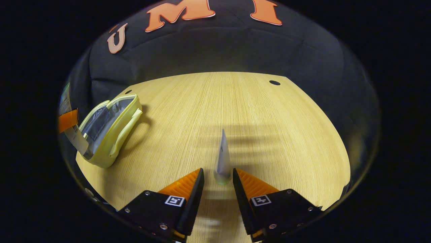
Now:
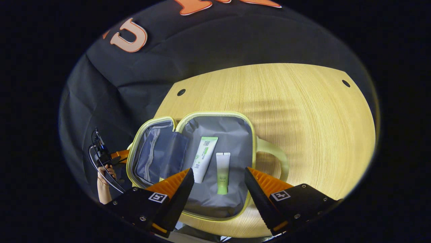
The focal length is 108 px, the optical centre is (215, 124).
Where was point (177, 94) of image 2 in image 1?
[125, 93]
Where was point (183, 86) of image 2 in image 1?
[132, 88]
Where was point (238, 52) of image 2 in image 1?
[172, 62]
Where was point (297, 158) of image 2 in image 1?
[165, 132]
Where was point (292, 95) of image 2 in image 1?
[192, 90]
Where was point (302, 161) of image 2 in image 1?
[169, 135]
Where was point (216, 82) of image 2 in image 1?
[150, 85]
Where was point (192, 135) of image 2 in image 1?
[114, 115]
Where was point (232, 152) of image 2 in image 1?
hidden
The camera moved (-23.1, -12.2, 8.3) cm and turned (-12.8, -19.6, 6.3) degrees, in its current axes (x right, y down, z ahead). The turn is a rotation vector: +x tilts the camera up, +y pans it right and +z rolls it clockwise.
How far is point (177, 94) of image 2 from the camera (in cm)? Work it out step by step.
In image 1: (125, 93)
Lens distortion: too large to triangulate
Estimated depth ~ 55.2 cm
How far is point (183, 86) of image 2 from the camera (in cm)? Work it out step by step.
In image 1: (132, 88)
Lens distortion: too large to triangulate
Estimated depth ~ 57.3 cm
